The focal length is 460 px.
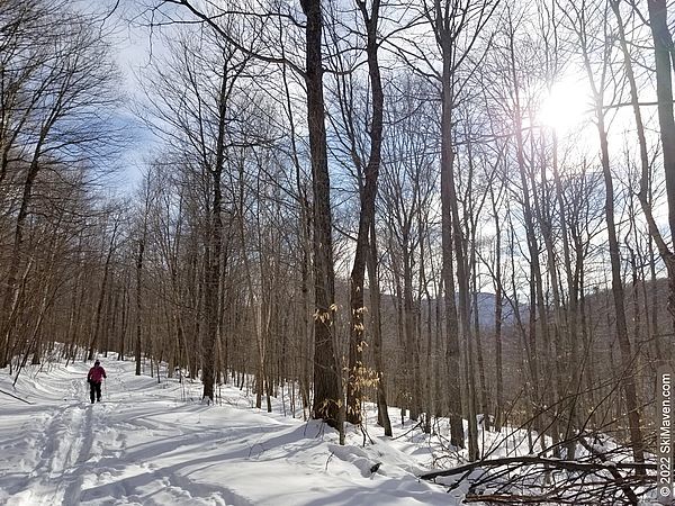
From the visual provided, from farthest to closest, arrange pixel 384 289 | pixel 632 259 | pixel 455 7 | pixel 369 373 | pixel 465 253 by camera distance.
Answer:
1. pixel 384 289
2. pixel 632 259
3. pixel 465 253
4. pixel 455 7
5. pixel 369 373

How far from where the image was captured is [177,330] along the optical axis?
2352cm

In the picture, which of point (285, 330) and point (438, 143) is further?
point (285, 330)

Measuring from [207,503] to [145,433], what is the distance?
474 centimetres

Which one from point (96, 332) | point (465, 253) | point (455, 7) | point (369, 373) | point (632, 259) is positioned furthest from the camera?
point (96, 332)

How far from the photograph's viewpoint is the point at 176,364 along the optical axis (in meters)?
27.3

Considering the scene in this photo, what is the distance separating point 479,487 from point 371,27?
8.01 m

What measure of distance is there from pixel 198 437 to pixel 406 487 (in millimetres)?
4488

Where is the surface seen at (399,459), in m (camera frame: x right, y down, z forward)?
(0.91, 3.00, 6.72)

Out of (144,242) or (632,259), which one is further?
(144,242)

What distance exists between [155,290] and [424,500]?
2334 centimetres

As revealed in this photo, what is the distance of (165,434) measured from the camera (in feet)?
27.2

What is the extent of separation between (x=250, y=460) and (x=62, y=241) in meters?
15.8

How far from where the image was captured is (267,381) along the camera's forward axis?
14867mm

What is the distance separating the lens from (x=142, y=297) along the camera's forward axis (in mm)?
26438

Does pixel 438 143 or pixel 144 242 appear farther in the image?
pixel 144 242

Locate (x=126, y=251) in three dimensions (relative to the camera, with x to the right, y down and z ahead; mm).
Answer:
(-15731, -126, 34500)

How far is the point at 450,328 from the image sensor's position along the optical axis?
863cm

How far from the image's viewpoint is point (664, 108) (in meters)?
4.32

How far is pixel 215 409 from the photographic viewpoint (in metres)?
11.0

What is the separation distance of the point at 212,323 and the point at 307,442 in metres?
8.47

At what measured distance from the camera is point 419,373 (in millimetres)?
17312

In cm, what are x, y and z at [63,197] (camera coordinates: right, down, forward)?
(-773, -157, 1305)
